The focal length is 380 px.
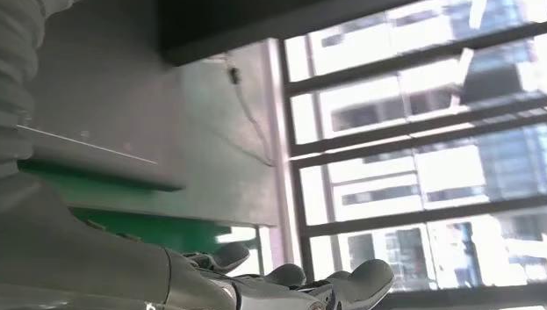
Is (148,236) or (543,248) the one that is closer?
(148,236)

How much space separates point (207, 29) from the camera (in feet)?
1.327

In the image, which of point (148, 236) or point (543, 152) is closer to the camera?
point (148, 236)

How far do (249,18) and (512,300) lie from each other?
248.0cm

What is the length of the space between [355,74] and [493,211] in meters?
1.338

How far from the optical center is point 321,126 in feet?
9.446

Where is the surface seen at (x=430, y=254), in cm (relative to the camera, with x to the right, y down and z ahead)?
(102.8, 64.8, 238.7)

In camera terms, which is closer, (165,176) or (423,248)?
(165,176)

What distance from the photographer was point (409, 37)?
8.851 ft

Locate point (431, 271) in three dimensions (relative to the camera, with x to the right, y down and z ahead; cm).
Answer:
(102.7, 75.8, 236.2)

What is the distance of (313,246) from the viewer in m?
2.745

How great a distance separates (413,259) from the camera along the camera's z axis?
7.967 ft

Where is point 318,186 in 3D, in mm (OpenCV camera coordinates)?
(337, 238, 2808)

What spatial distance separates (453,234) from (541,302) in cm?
59.8

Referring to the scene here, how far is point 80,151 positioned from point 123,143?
1.76 inches

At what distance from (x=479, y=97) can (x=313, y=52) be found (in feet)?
4.167

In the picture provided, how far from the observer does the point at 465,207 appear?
234.2 cm

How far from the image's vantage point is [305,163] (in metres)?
2.885

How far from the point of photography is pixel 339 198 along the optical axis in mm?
2722

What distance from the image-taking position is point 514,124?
230.3 cm

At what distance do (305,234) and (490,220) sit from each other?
4.061ft
